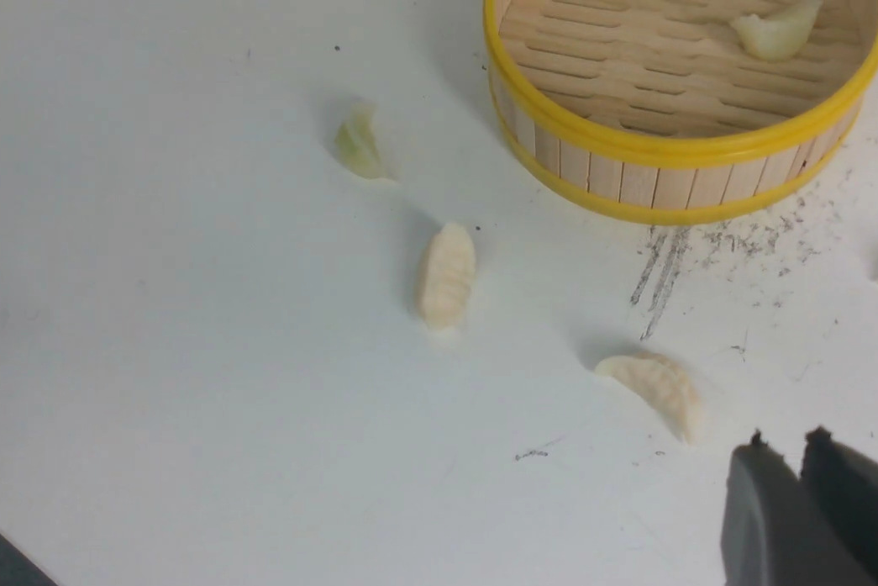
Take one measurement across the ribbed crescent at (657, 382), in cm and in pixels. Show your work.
True span ≈ 5.2 cm
Opposite edges: (620, 354), (702, 418)
Span in pixels = sqrt((702 - 620)^2 + (418 - 354)^2) = 104 px
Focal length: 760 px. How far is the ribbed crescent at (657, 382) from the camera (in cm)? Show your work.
Distance = focal length * true span / span in pixels = 760 * 5.2 / 104 = 38.0 cm
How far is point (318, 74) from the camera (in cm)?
51.5
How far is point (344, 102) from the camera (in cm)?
50.2
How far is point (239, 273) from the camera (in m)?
0.452
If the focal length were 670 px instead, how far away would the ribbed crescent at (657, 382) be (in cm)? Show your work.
Distance = focal length * true span / span in pixels = 670 * 5.2 / 104 = 33.5 cm
